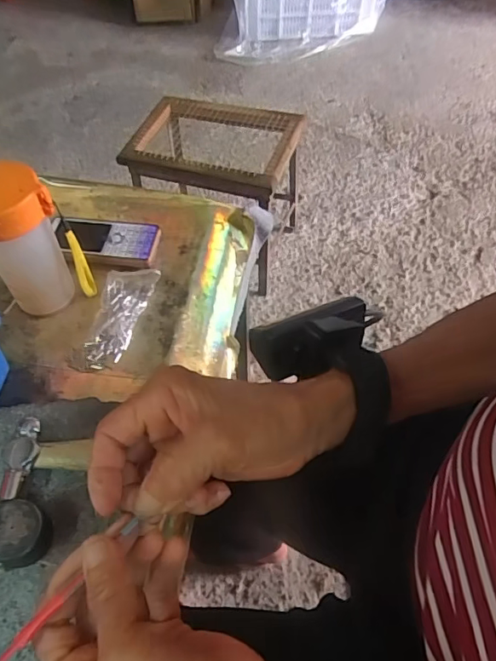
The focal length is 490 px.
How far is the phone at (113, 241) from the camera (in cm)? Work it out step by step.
Edge pixels: (52, 226), (160, 235)
Physical size parallel to the image plane ≈ 11.8 cm
Size in the image = √((160 - 52)² + (235 - 226)²) = 108 px
Depth = focal length · physical size / size in the image = 490 · 11.8 / 108 = 53.5 cm
